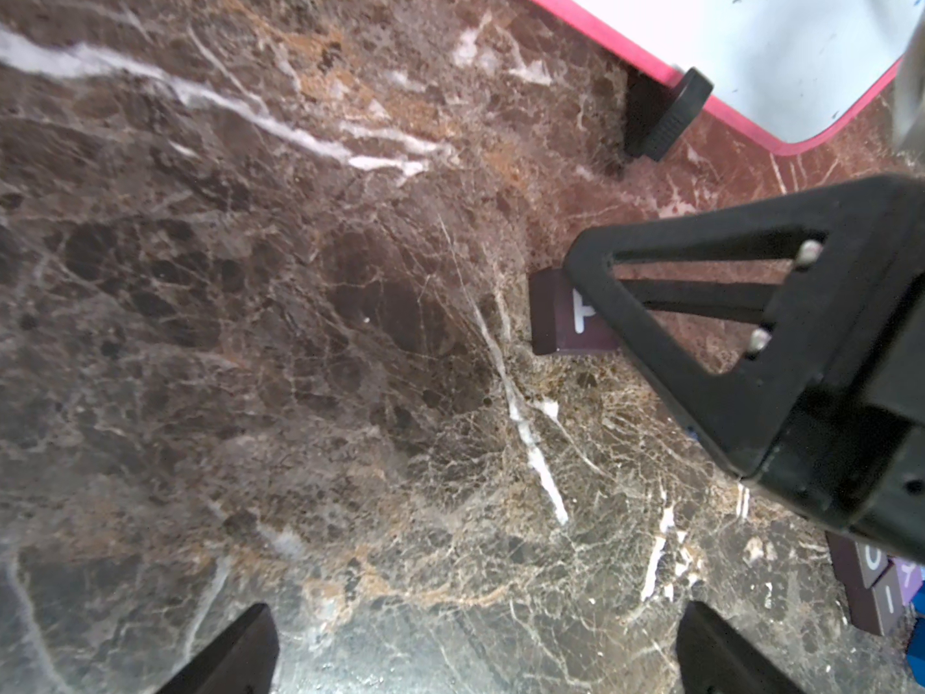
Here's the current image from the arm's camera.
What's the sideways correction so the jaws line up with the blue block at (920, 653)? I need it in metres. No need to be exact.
Approximately 0.29 m to the right.
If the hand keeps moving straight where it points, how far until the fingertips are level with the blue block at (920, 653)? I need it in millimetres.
Still 117 mm.
